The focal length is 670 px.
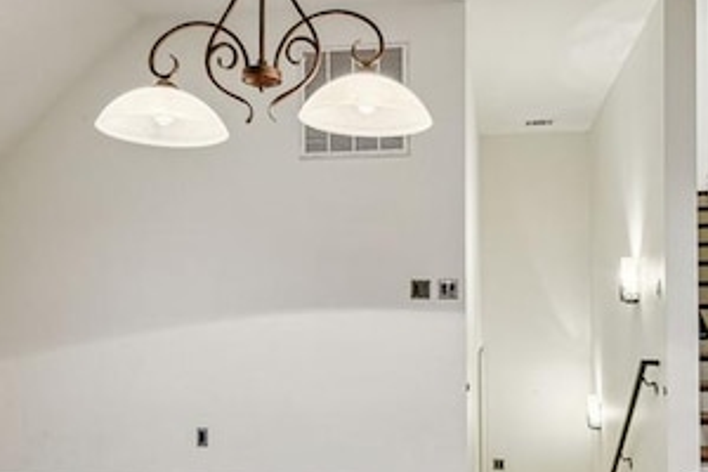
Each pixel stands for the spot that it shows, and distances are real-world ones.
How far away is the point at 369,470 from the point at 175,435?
47.5 inches

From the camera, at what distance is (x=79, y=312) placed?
13.9 feet

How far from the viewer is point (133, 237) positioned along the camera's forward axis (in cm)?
424

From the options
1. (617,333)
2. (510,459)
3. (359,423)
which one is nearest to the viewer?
(359,423)

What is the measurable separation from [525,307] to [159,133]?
17.2 ft

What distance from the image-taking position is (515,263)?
6869 millimetres

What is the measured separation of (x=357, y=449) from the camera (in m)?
3.84

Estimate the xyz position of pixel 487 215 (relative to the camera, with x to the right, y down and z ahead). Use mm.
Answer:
(1411, -183, 7008)

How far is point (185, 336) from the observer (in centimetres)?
411

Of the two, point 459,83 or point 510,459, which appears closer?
point 459,83

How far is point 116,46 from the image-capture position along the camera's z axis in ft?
14.4

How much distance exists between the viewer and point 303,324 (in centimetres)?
399

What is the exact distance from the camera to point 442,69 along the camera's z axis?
13.1 ft

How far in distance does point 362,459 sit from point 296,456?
0.40m

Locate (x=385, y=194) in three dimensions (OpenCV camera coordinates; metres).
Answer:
(0.20, -0.22, 3.98)

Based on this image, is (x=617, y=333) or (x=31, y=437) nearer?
(x=31, y=437)

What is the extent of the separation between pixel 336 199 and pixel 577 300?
3711mm

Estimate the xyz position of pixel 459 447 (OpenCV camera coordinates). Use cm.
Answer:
(61, 122, 371)

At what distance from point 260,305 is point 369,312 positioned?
0.66m

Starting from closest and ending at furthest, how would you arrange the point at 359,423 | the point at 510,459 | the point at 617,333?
the point at 359,423, the point at 617,333, the point at 510,459

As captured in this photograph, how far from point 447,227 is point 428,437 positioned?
122 cm

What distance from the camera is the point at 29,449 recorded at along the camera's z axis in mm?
4214
